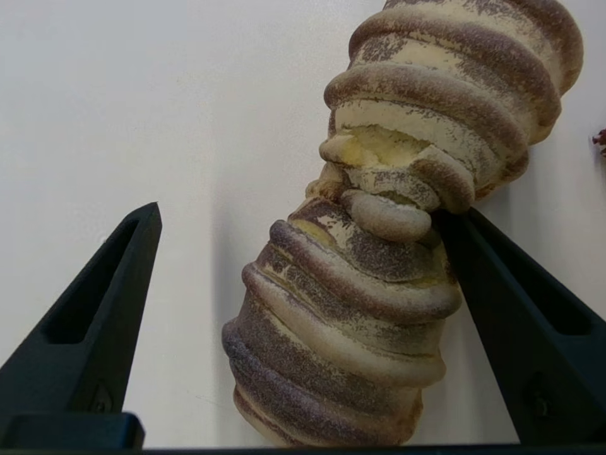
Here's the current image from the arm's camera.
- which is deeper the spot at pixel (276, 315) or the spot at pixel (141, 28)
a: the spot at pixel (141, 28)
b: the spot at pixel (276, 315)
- a
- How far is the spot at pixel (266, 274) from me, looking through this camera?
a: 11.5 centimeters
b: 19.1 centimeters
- a
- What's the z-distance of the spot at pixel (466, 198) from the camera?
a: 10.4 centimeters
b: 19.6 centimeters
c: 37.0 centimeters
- a
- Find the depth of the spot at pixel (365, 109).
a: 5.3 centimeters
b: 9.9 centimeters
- b
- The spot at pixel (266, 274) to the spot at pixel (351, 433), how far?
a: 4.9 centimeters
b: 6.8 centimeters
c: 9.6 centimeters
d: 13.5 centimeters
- a
